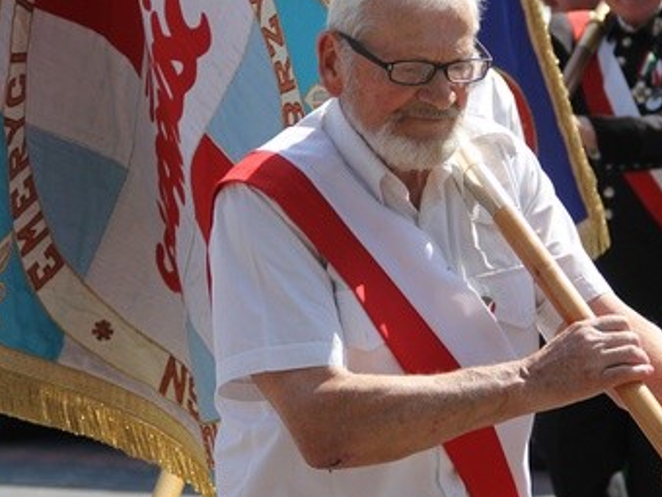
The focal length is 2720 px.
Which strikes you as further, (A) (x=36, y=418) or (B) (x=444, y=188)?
(A) (x=36, y=418)

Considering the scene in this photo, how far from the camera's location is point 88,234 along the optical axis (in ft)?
18.1

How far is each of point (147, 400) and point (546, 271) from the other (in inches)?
70.5

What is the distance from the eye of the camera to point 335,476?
3.85 meters

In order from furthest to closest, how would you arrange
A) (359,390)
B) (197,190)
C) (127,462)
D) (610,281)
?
(127,462) > (610,281) > (197,190) > (359,390)

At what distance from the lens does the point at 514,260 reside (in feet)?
13.1

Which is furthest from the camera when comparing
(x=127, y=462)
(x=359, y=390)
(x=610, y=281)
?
(x=127, y=462)

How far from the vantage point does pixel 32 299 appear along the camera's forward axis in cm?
545

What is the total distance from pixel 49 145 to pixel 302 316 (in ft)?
6.01

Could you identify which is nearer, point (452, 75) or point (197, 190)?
point (452, 75)

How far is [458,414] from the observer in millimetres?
3643

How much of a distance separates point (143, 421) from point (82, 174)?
0.51 m

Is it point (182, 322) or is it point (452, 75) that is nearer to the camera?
point (452, 75)

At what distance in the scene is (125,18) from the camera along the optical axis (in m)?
5.46

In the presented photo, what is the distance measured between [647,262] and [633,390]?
405 cm

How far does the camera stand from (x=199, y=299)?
526cm

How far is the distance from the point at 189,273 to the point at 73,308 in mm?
323

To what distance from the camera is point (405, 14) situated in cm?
382

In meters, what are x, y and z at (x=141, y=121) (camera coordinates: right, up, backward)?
(-0.38, 0.25, -5.48)

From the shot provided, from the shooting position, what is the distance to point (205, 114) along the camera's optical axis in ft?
17.2

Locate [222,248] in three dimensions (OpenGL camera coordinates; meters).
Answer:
(-0.15, 0.00, -3.87)

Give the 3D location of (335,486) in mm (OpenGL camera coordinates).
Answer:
(7, -336, -3850)

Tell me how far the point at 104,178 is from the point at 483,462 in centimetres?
180
